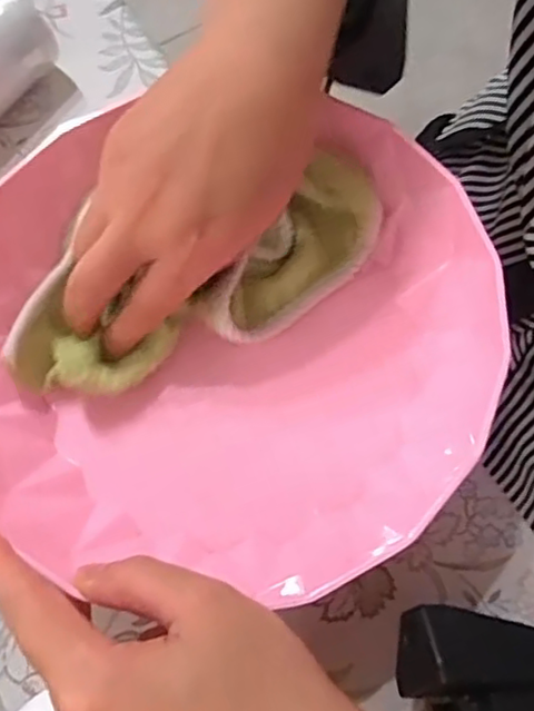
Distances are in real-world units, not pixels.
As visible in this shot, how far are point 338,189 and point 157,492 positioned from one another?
0.167m

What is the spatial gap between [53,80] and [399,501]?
318 mm

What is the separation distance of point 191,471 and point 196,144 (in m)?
0.145

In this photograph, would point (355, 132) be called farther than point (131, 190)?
Yes

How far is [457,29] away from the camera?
4.161 feet

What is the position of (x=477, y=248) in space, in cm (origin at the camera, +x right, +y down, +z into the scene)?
(9.2, -4.6, 30.6)

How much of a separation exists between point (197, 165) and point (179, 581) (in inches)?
6.16

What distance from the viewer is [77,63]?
1.412ft

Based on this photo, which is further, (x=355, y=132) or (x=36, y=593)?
(x=355, y=132)

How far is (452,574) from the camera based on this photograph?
1.009 ft

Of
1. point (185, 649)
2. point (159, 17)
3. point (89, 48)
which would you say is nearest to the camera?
point (185, 649)

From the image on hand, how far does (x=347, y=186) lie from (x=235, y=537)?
0.570 ft

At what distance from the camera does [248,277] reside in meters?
0.355

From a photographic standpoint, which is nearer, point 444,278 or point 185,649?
point 185,649

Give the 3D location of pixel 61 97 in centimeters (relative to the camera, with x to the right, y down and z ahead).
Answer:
(-12.2, -15.3, 42.3)

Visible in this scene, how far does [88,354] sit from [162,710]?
172 mm

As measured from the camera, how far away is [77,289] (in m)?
0.308

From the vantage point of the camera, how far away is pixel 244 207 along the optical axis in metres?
0.288

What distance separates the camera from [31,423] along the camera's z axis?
1.099 feet

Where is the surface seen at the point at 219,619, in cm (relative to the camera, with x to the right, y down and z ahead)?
(-1.5, 8.3, 22.7)

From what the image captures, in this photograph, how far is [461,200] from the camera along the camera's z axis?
310mm

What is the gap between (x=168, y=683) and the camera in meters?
0.210

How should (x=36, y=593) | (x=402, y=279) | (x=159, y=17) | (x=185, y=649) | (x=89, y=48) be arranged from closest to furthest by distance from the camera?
(x=185, y=649) → (x=36, y=593) → (x=402, y=279) → (x=89, y=48) → (x=159, y=17)
